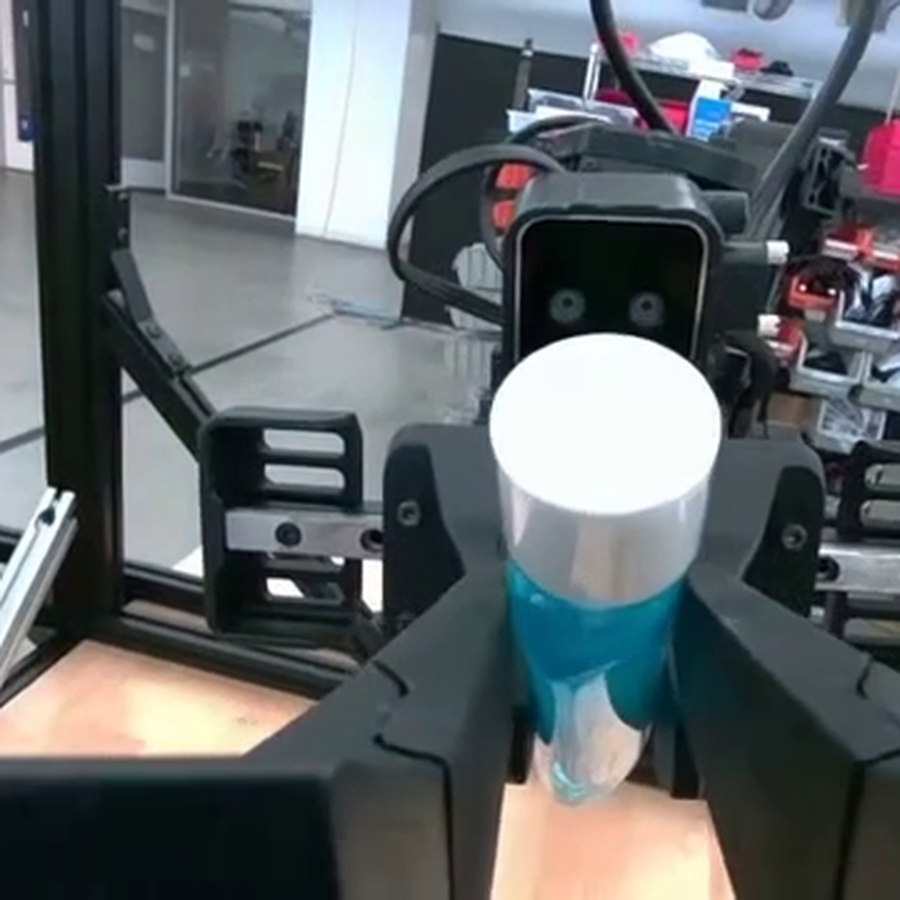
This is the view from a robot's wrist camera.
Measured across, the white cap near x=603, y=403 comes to 20 mm.
